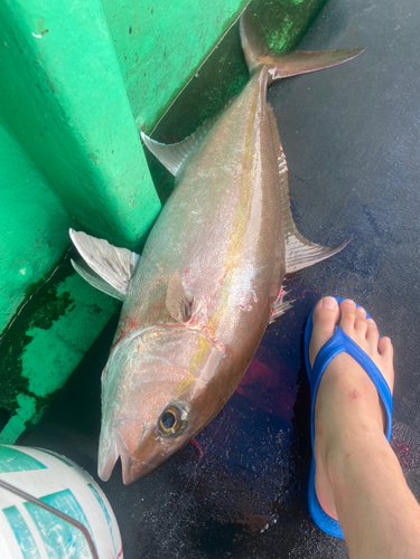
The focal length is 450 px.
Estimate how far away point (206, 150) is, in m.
0.521
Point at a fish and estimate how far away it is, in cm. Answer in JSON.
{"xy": [201, 272], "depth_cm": 45.1}
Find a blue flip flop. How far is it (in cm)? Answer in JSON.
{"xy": [315, 380], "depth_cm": 54.0}
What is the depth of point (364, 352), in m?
0.558
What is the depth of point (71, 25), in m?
0.311
